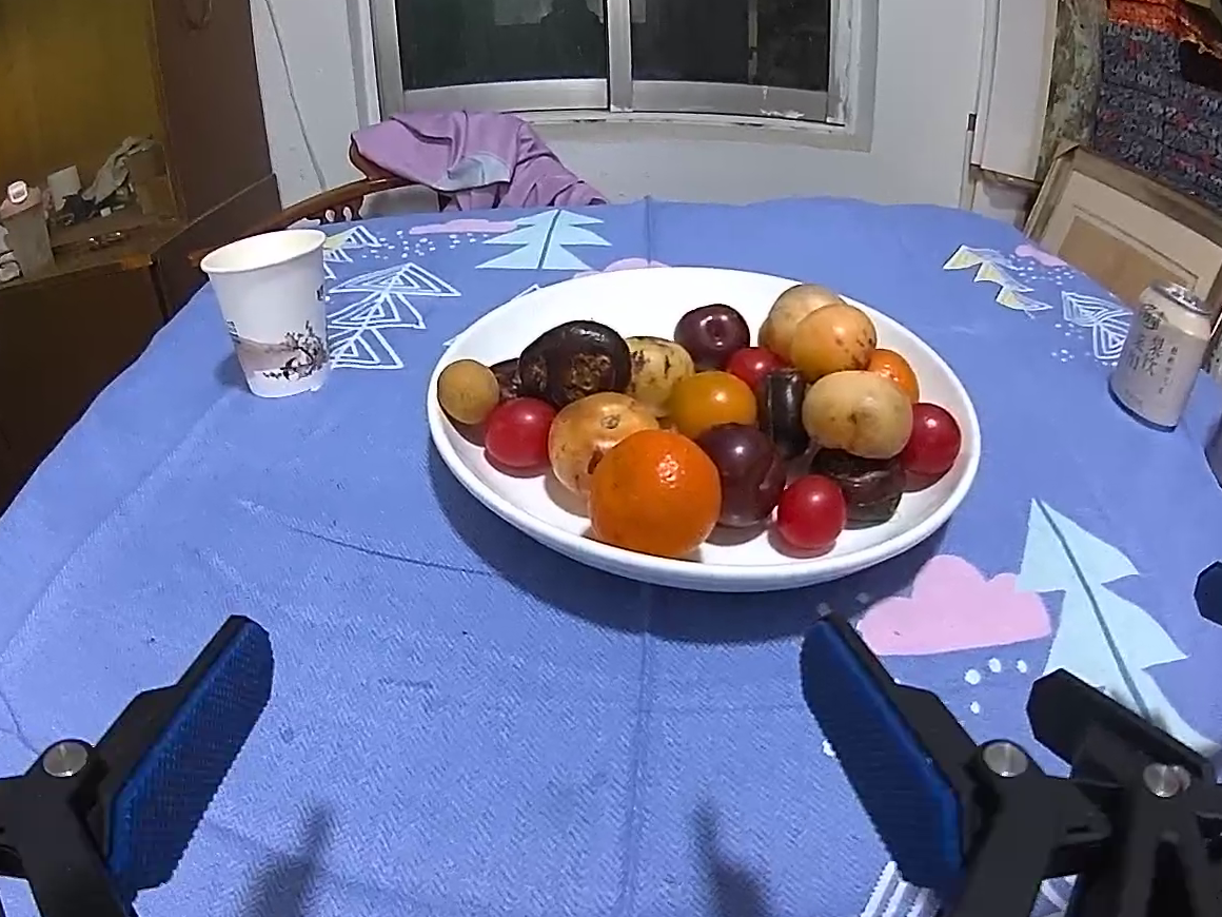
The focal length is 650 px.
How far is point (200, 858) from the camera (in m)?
0.145
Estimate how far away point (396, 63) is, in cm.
132.7
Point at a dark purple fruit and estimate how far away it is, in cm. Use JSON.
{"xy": [746, 459], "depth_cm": 22.4}
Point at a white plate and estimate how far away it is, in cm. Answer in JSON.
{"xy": [635, 301], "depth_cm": 38.3}
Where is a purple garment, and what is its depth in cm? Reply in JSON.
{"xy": [477, 159], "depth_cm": 106.2}
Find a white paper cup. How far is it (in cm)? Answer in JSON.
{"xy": [267, 278], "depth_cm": 31.3}
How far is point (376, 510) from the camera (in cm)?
27.5
